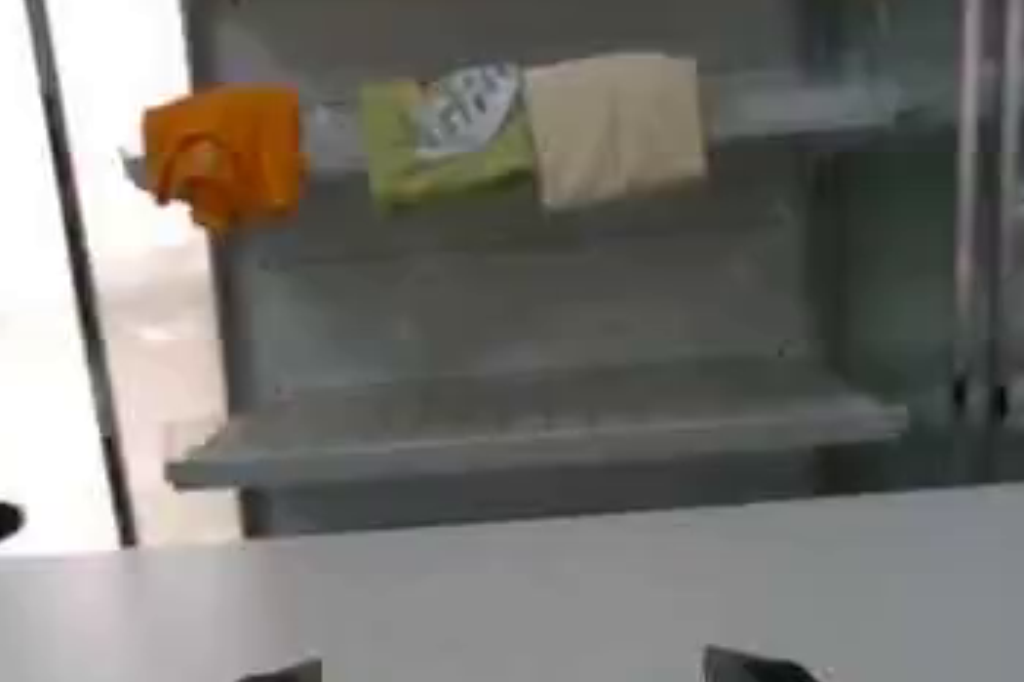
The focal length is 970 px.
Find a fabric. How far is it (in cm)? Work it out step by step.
Pixel: (449, 124)
Edge pixels: (364, 148), (528, 120)
Span in pixels = sqrt((528 - 364)^2 + (148 - 120)^2) = 166 px
True span ≈ 18.9 cm
Distance from the camera = focal length * true span / span in pixels = 970 * 18.9 / 166 = 110.4 cm
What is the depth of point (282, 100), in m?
1.113
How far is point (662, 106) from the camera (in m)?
1.080
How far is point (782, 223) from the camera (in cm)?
145.6
